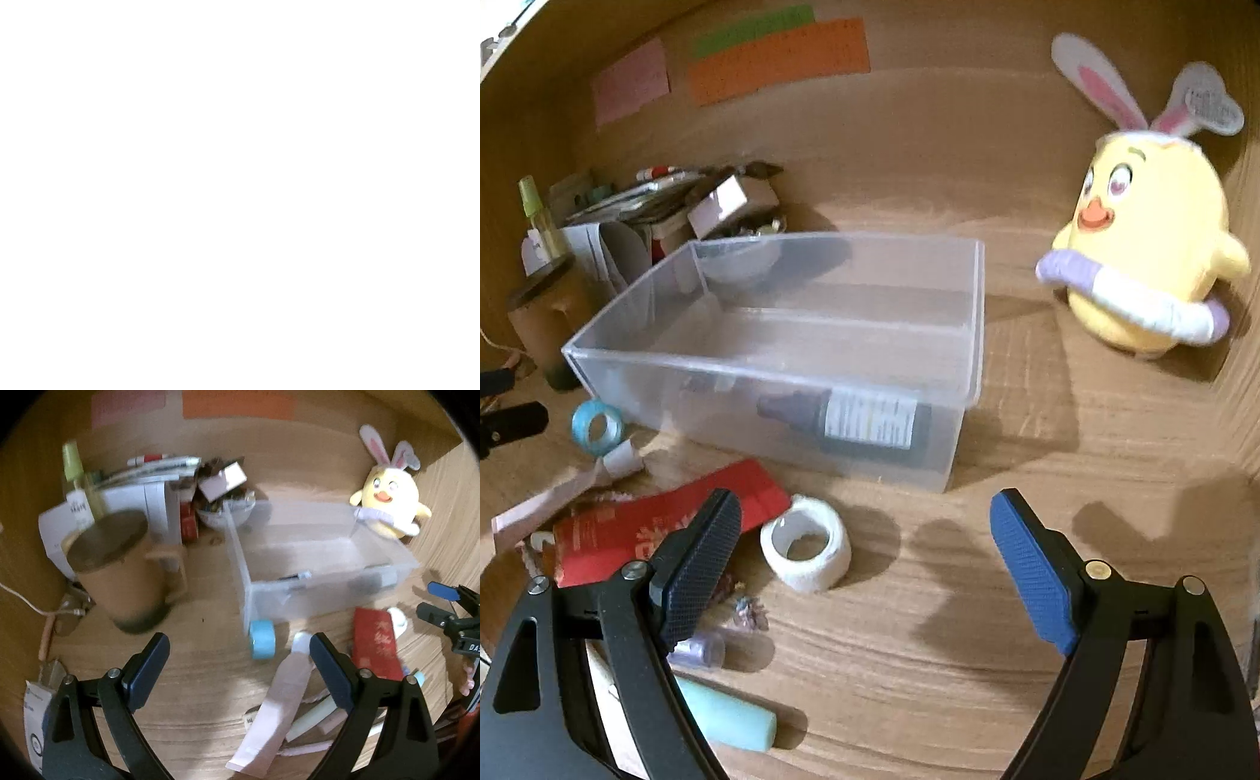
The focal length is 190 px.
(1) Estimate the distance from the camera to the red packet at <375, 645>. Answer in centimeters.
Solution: 15.0 centimetres
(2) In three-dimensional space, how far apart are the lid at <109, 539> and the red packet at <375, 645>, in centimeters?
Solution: 27.1 centimetres
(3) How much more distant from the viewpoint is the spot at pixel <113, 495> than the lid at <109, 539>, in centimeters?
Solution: 3.5 centimetres
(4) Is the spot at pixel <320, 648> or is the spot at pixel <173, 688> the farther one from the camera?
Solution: The spot at pixel <173, 688>
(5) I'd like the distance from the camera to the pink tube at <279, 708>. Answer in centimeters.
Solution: 12.8 centimetres
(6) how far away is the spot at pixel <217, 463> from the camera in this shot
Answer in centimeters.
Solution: 23.3 centimetres
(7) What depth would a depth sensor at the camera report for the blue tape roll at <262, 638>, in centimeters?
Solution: 15.3 centimetres
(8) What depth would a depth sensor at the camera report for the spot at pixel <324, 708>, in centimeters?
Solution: 12.7 centimetres
